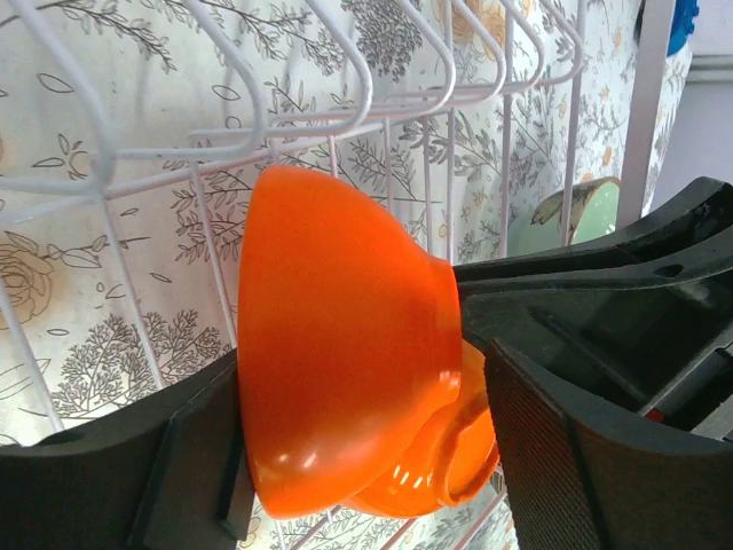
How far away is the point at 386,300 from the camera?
12.4 centimetres

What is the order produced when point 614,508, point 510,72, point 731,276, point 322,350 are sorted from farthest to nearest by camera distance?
point 510,72, point 731,276, point 322,350, point 614,508

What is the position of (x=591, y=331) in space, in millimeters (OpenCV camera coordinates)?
(80, 20, 172)

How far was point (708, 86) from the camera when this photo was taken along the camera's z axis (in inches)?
25.82

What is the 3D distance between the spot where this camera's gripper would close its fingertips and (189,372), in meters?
0.093

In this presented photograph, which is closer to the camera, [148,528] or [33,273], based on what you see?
[148,528]

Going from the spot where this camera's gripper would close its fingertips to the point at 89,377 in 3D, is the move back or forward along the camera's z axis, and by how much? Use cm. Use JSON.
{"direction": "forward", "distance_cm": 2.4}

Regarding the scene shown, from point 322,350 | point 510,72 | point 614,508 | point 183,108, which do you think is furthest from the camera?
point 510,72

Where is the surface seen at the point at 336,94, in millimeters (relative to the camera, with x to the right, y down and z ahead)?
(-13, -81, 222)

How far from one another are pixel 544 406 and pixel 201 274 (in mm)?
145

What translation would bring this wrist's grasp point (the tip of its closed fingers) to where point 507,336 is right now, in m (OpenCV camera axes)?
(0.049, 0.002, 0.030)

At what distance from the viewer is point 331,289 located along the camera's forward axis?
12.0 cm

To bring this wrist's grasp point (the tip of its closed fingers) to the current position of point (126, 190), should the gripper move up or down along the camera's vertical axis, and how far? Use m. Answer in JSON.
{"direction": "up", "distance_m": 0.049}

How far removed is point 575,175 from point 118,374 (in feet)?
1.313

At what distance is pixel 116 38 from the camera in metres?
0.155

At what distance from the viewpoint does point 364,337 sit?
4.74 inches

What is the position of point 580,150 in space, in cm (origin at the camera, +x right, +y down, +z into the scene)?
(19.2, -11.2, 43.5)

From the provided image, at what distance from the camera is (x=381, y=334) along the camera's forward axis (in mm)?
122

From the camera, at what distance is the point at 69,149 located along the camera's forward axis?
153mm

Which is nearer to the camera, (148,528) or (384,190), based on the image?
(148,528)

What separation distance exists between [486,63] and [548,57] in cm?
8.3

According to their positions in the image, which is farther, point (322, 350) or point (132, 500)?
point (322, 350)

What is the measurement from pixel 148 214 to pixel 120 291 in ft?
0.093

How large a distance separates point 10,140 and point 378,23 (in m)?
0.159

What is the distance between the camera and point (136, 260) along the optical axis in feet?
0.576

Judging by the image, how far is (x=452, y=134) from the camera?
284 millimetres

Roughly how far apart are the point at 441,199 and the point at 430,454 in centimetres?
15.2
